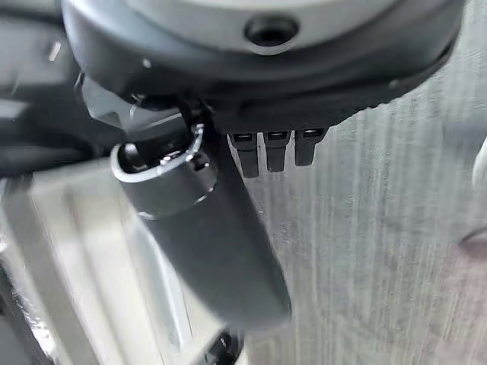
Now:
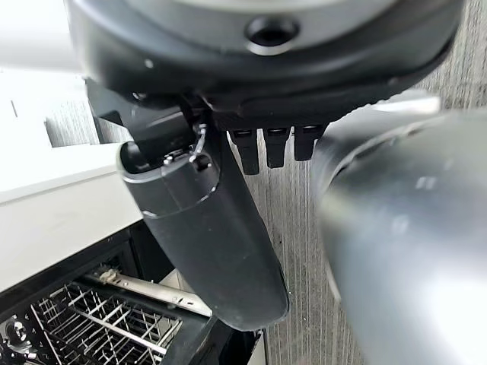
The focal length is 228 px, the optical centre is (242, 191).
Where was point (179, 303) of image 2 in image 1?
hidden
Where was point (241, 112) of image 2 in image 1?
on the gripper
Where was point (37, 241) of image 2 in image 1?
out of view
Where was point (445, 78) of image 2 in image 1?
out of view
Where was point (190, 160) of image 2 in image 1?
moved
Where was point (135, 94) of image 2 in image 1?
on the gripper
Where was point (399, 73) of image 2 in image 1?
on the gripper
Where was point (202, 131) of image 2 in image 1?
on the gripper
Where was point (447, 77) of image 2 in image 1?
out of view
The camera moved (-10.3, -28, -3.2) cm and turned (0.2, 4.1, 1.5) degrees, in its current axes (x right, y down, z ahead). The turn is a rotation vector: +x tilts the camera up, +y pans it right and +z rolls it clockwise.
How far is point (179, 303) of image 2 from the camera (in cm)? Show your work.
In image 1: hidden, so can't triangulate
Estimated depth ≈ 33.5 cm
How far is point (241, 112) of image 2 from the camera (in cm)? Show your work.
In image 1: it moves with the camera, so can't triangulate
Estimated depth ≈ 6.2 cm
